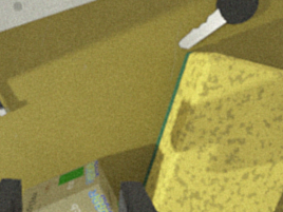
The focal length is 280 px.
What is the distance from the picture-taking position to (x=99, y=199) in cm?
15.1

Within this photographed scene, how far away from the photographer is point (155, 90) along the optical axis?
18.2cm

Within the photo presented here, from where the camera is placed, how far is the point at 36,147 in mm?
174

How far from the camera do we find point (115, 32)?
0.556 feet

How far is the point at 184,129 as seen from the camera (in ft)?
0.507

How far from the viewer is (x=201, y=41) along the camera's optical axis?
181 millimetres

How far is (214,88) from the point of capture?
0.497ft

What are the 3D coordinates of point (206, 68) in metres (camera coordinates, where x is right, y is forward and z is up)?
(0.030, 0.150, 0.019)

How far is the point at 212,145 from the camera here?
158 millimetres

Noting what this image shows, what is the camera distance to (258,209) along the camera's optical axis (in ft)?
0.562
